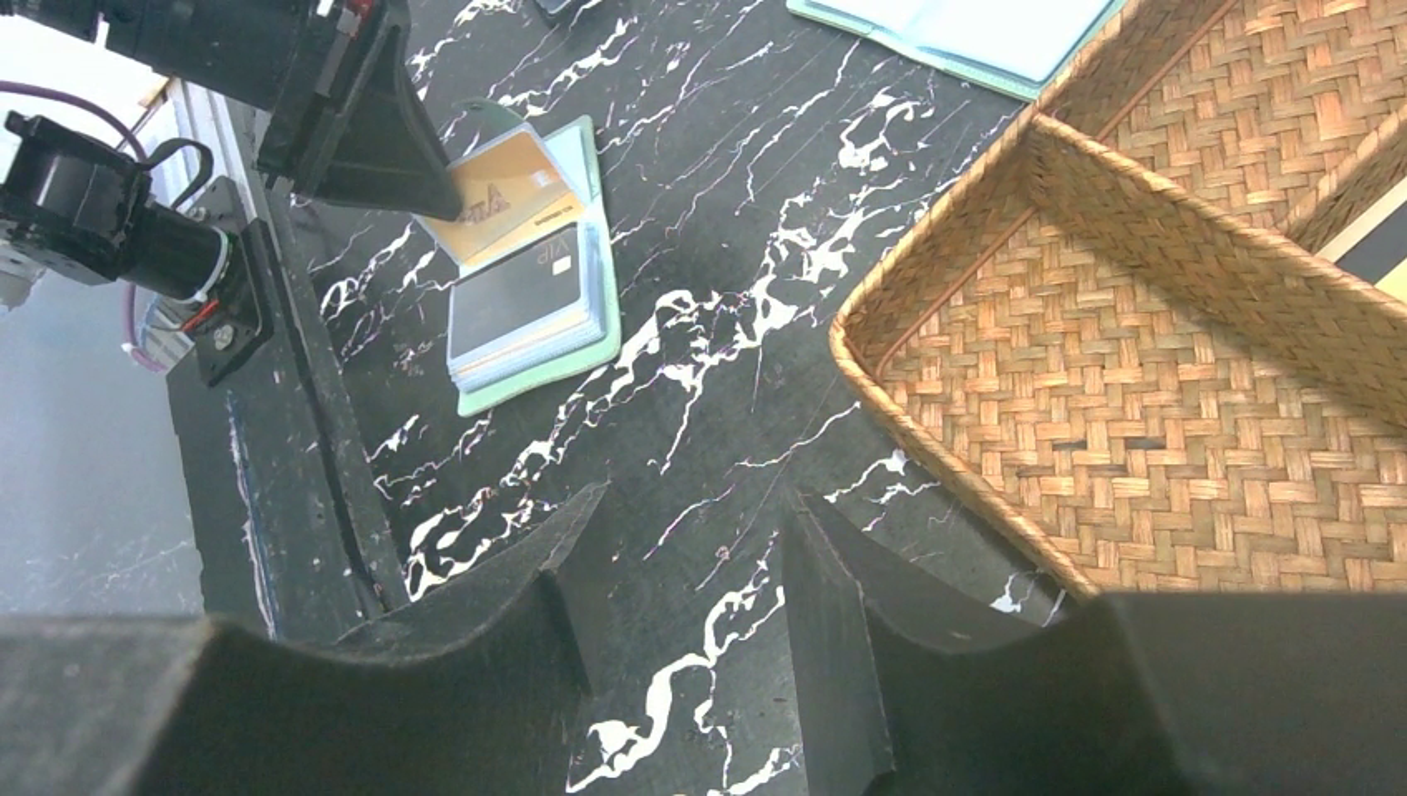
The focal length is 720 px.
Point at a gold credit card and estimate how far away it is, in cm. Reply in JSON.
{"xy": [520, 199], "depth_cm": 37.9}
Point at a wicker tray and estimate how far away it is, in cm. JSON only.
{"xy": [1130, 368], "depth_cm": 25.1}
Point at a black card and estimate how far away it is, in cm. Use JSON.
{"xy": [525, 286], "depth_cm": 37.7}
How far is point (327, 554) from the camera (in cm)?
42.1
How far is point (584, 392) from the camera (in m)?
0.36
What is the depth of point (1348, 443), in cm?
21.8
